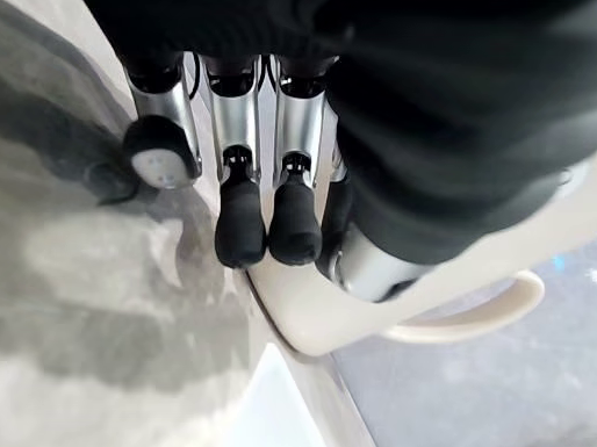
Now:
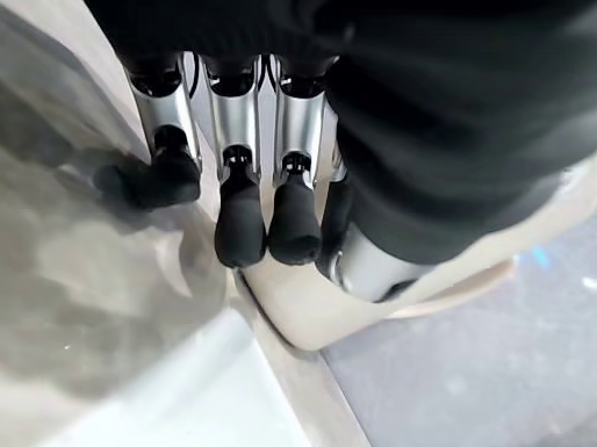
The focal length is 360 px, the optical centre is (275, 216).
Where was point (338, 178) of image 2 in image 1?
on the gripper
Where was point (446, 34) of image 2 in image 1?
on the gripper
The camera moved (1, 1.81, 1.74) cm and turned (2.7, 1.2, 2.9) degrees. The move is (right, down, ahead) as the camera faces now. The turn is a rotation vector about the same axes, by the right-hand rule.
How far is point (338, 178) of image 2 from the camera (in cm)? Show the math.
In image 1: it moves with the camera, so can't triangulate
Depth by eye ≈ 10.8 cm
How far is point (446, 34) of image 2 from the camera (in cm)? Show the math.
In image 1: it moves with the camera, so can't triangulate
Depth by eye ≈ 4.3 cm
